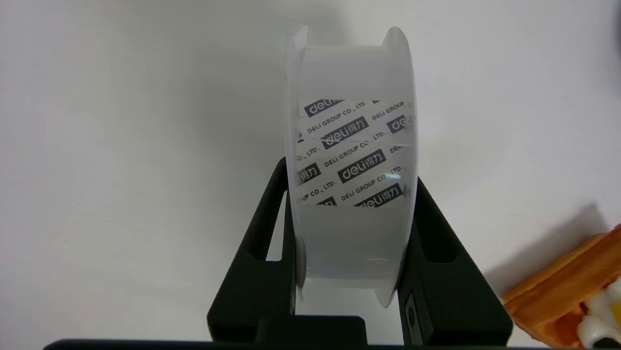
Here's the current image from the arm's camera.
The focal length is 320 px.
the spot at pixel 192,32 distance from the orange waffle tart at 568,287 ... 26.7 centimetres
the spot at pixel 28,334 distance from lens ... 22.1 centimetres
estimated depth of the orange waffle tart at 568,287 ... 18.0 centimetres
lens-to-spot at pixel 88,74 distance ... 19.3 centimetres
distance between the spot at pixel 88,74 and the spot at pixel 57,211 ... 9.2 centimetres
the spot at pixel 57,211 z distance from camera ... 20.7 centimetres
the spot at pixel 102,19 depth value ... 18.8 centimetres
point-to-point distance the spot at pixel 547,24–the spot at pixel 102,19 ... 26.9 centimetres
